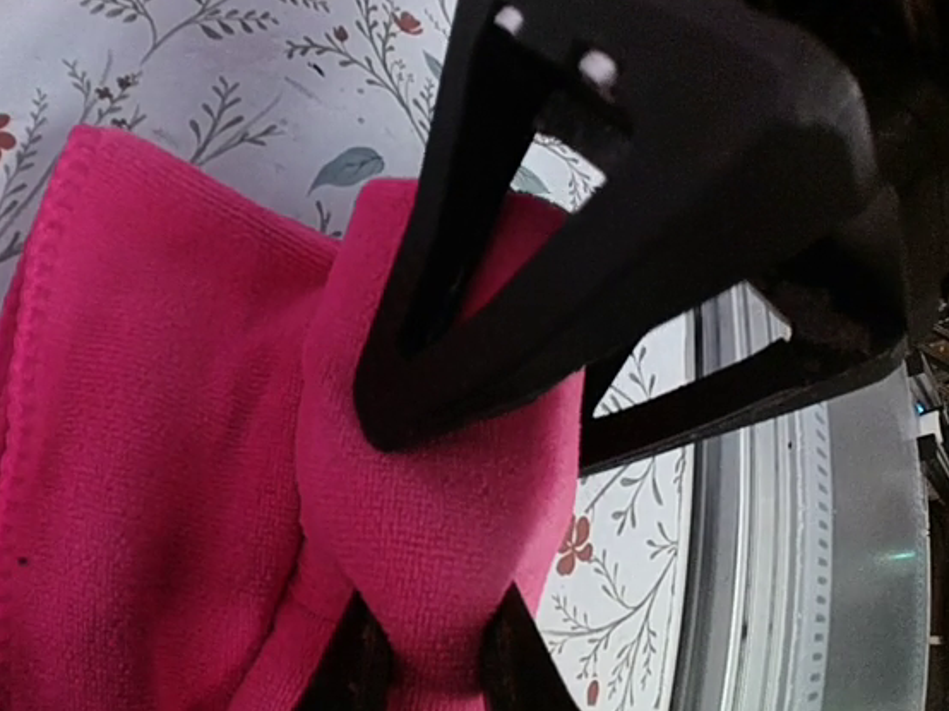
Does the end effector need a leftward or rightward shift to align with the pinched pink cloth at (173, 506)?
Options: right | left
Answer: left
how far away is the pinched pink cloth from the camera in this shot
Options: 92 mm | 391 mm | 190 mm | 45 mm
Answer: 92 mm
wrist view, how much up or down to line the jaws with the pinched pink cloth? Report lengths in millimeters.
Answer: 16 mm up
